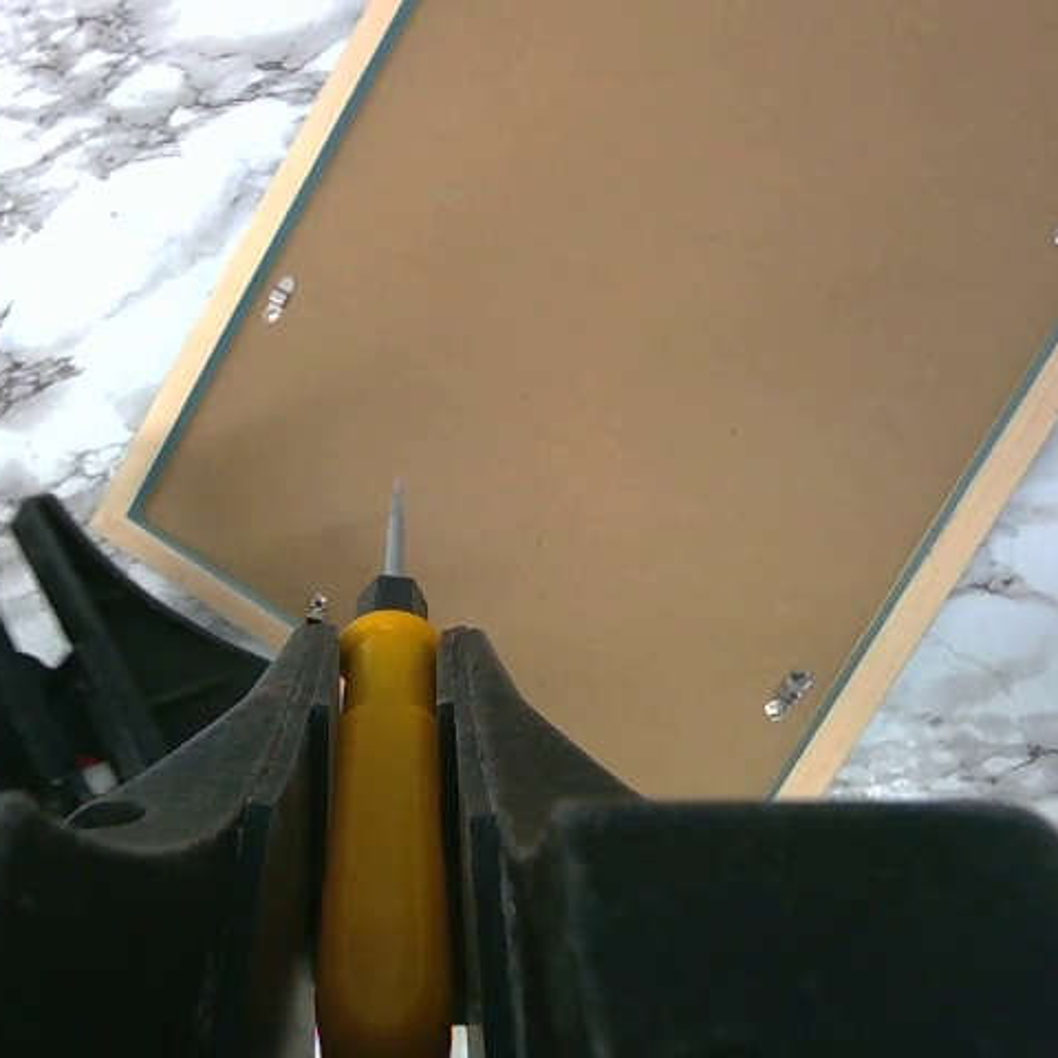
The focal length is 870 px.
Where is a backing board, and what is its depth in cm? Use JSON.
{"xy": [679, 292], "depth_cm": 36.6}
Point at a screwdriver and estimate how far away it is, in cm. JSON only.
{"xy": [386, 948], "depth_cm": 8.8}
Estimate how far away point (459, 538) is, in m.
0.382
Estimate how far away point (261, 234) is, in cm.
41.9
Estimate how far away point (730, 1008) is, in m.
0.030
